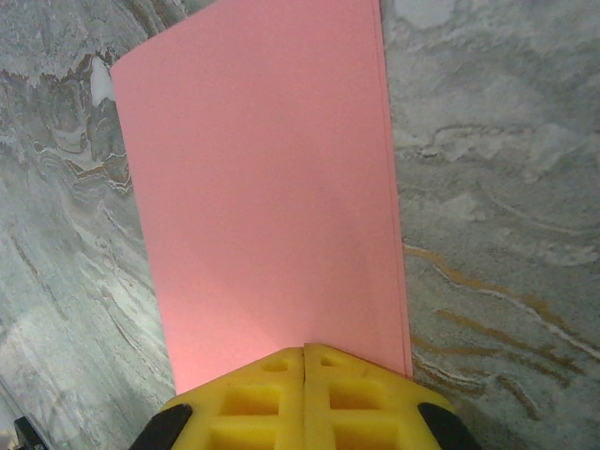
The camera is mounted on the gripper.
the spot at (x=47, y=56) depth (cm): 17.0
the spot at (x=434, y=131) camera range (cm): 6.4
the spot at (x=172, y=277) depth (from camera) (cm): 13.2
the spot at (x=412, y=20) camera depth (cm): 6.2
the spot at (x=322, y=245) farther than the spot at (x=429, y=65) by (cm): 2.2
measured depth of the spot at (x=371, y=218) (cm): 7.5
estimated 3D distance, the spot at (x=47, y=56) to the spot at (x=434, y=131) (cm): 18.8
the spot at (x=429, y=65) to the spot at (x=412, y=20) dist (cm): 0.9
